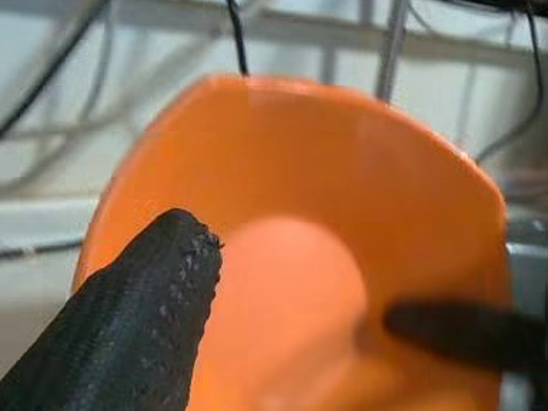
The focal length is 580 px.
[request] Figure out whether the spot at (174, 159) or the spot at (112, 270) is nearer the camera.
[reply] The spot at (112, 270)
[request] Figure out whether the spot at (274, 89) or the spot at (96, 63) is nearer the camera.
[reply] The spot at (274, 89)
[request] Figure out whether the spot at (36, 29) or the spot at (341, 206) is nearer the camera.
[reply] The spot at (341, 206)
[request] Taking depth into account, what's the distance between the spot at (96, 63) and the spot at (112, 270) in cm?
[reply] Roughly 42.2 centimetres
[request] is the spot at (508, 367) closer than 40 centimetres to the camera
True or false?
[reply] True
